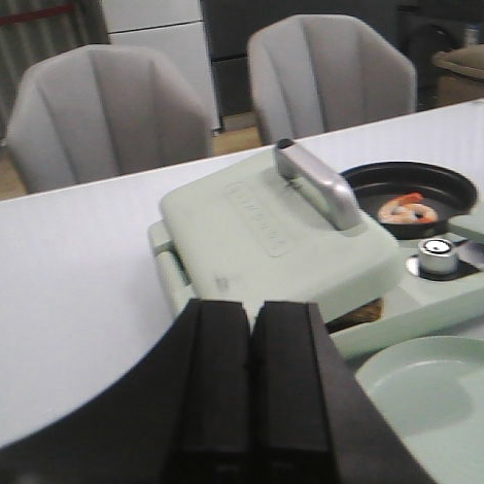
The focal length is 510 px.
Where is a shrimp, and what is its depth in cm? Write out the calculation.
Pixel: (403, 208)
Opposite edges: (380, 208), (431, 208)
Apparent size = 431 - 380 = 51 px
True size: about 5.5 cm
Depth = focal length * true size / apparent size = 510 * 5.5 / 51 = 55.0 cm
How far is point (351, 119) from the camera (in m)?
1.479
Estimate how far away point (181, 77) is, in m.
1.292
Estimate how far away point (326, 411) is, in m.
0.077
